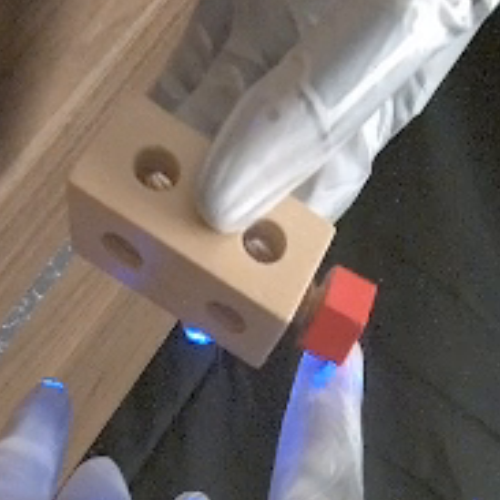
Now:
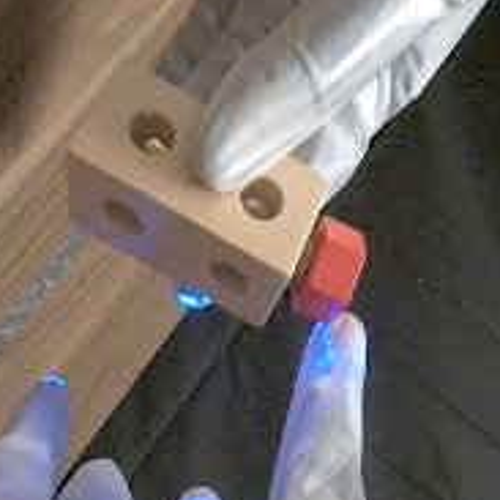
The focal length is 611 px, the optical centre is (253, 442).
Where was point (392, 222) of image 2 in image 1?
[390, 222]
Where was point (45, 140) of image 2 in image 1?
[30, 152]
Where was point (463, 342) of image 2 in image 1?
[463, 337]
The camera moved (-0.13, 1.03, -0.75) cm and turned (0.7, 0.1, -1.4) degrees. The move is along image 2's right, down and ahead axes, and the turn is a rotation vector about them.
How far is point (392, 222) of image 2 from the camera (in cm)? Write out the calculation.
In image 1: (390, 222)
Lens distortion: small, but non-square pixels can throw off triangulation
Depth ~ 69.8 cm
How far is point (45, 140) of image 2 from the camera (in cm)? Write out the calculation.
In image 1: (30, 152)
Lens distortion: small, but non-square pixels can throw off triangulation
Depth ~ 28.5 cm
